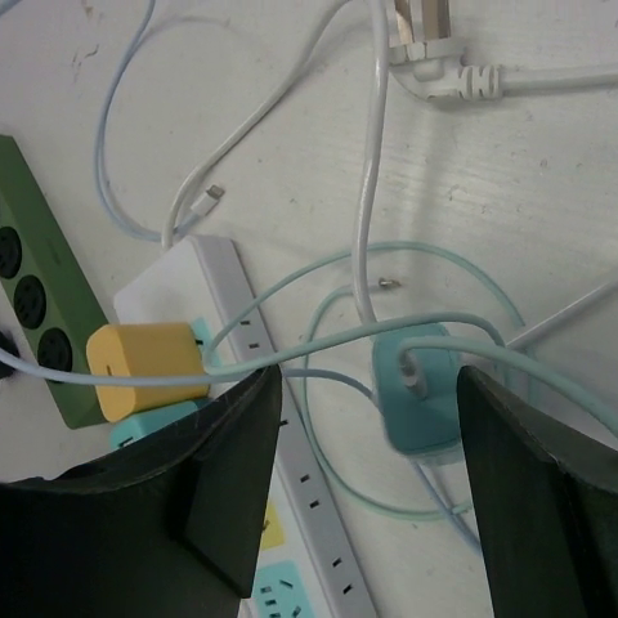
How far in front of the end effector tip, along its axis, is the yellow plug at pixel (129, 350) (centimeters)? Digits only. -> 5.0
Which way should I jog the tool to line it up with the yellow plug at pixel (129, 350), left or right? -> left
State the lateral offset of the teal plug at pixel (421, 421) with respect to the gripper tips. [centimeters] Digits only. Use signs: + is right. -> 1.7
